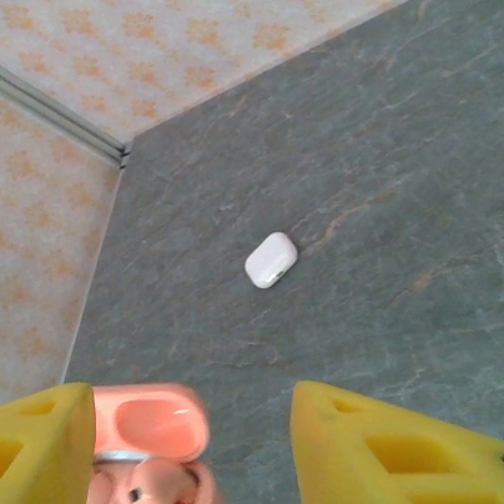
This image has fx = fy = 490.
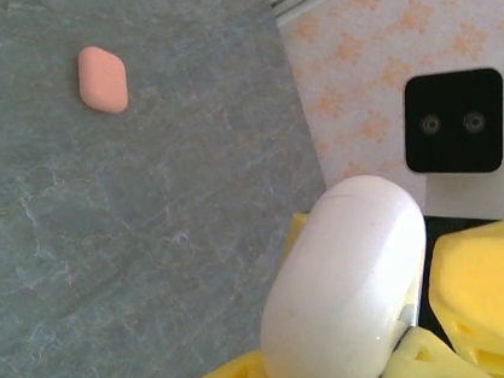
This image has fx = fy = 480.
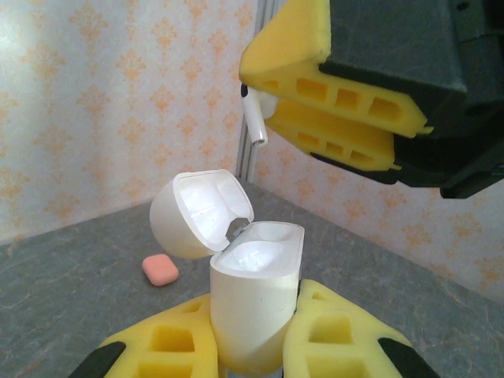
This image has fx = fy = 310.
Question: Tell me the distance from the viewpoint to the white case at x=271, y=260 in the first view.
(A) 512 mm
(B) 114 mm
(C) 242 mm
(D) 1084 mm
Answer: A

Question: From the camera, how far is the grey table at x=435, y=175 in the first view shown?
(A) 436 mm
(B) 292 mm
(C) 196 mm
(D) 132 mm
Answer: A

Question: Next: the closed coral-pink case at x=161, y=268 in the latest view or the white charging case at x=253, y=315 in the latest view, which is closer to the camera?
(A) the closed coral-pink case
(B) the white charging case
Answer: B

